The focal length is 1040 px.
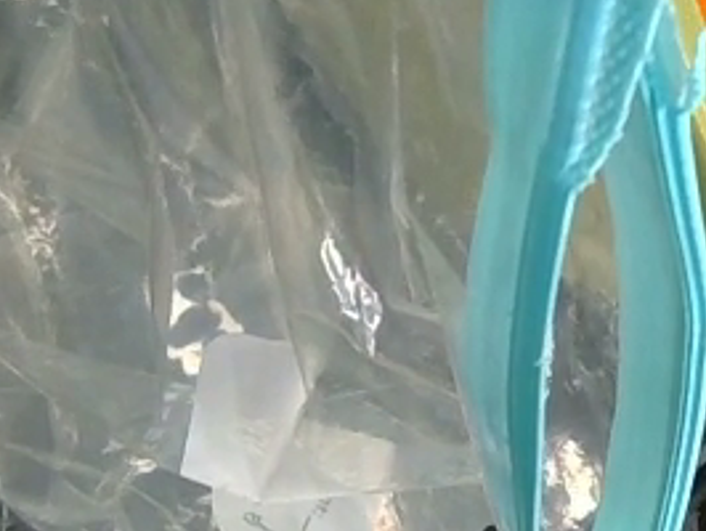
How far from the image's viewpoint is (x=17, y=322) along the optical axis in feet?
0.910

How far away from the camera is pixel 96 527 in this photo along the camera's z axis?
30.6cm

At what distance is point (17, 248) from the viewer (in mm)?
274

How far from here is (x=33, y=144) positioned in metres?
0.267

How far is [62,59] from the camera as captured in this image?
0.839 feet

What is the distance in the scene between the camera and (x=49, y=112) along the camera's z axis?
26.2cm
